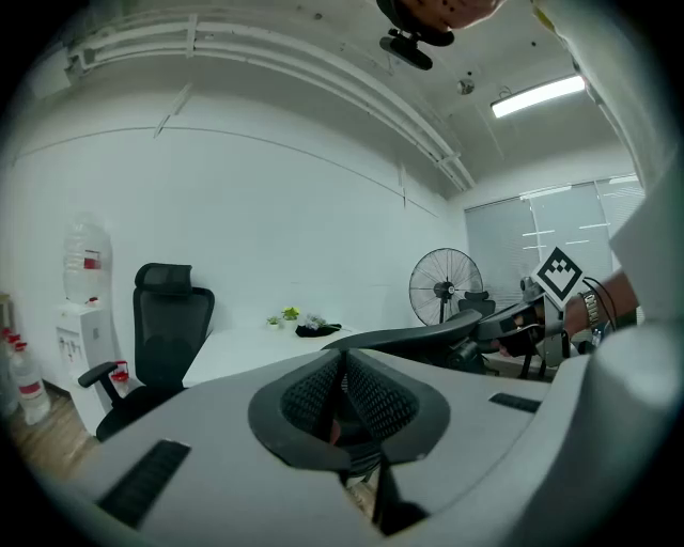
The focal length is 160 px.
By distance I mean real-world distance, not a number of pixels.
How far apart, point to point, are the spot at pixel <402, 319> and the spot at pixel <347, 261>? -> 101.5 cm
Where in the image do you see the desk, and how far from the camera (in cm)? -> <258, 348>, 71.3 cm
